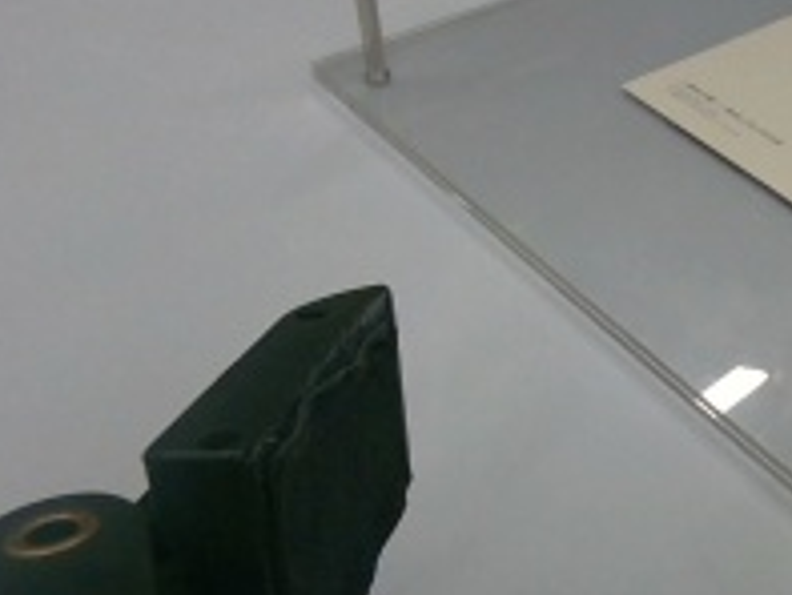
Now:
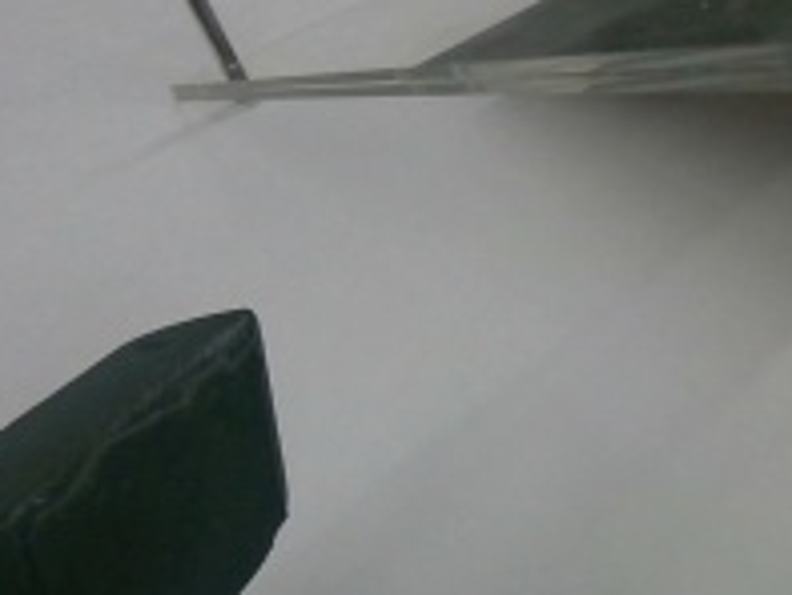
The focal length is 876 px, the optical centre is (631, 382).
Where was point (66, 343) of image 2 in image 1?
[202, 304]
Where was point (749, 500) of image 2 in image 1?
out of view
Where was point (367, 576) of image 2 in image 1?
[480, 567]
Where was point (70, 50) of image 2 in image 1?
[213, 17]
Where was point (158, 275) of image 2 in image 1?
[291, 248]
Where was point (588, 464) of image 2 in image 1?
[696, 484]
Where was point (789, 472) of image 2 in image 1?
out of view
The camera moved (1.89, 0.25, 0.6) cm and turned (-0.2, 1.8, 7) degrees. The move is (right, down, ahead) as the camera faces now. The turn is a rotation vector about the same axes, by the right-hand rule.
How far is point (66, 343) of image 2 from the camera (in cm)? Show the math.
Match in image 1: (202, 304)
Lens distortion: small
With the camera's turn undone = (202, 304) rotated by (0.2, -1.8, -7) degrees = (161, 355)
Shift in x = 161 - 66 = 95 px
Pixels from centre = 161 - 631 = -470 px
Depth = (focal length * move right - pixels from centre * move ahead) / shift = (876 * 1.89 - (-470) * 0.6) / 95 = (1655.64 - (-282)) / 95 = 1937.64 / 95 = 20.4 cm
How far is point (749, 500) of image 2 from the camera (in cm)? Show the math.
Match in image 1: out of view, so can't triangulate
Depth ~ 17.0 cm
